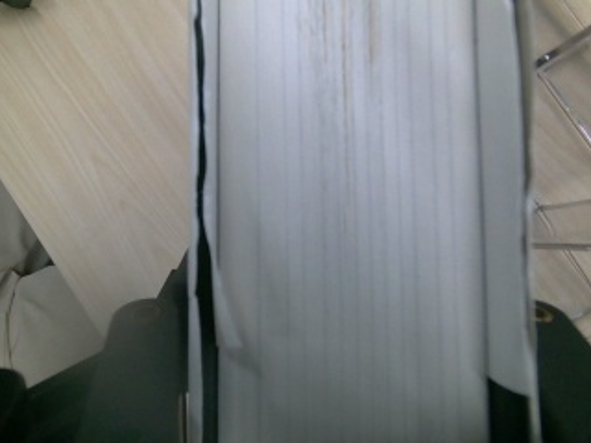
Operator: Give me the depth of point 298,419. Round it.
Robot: 7 cm
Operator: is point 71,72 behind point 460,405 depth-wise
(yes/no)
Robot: yes
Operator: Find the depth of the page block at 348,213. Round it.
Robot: 7 cm
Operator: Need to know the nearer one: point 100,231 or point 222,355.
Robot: point 222,355
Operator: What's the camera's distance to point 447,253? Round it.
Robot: 7 cm
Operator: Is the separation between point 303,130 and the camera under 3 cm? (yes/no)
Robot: no
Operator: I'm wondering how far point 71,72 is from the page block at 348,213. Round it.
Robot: 32 cm
